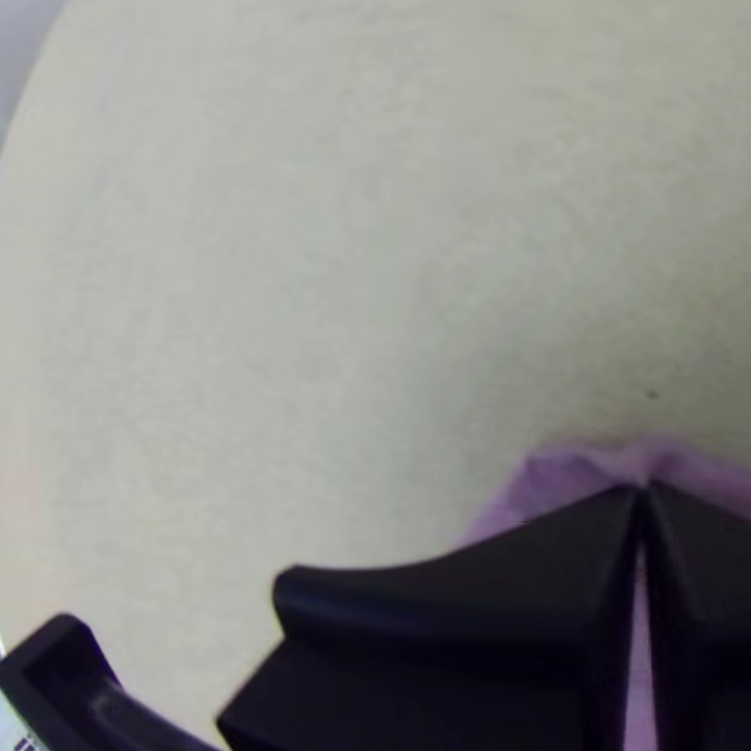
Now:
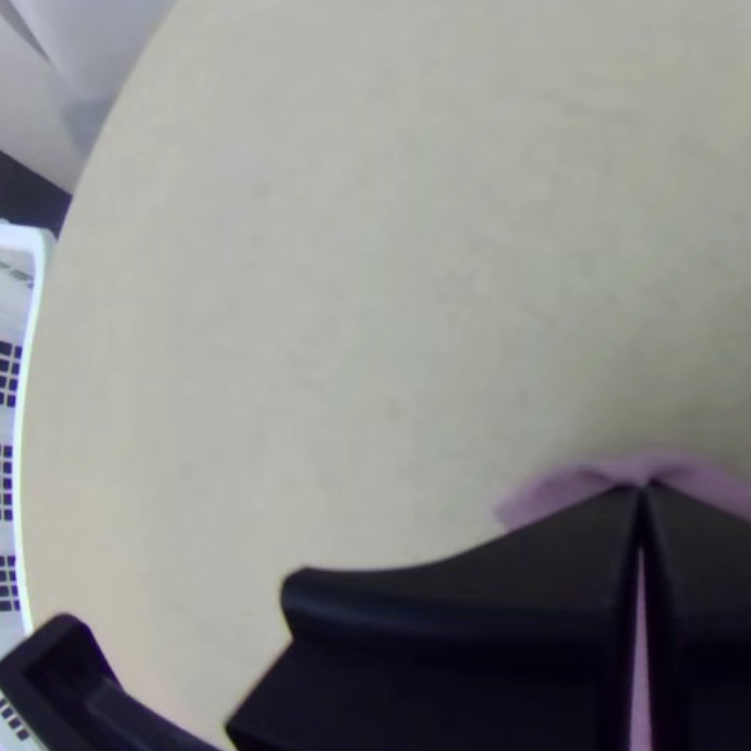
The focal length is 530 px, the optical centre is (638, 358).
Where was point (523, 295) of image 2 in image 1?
[303, 239]
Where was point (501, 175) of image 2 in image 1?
[288, 108]
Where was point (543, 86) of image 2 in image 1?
[339, 2]
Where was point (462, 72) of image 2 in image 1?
[264, 13]
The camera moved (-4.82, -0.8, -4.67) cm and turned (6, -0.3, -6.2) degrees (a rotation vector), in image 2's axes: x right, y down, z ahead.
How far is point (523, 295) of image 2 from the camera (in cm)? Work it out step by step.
In image 1: (303, 239)
Lens distortion: too large to triangulate
Estimated depth ≈ 16.9 cm
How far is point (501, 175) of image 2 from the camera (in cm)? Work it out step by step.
In image 1: (288, 108)
Lens distortion: too large to triangulate
Estimated depth ≈ 17.6 cm
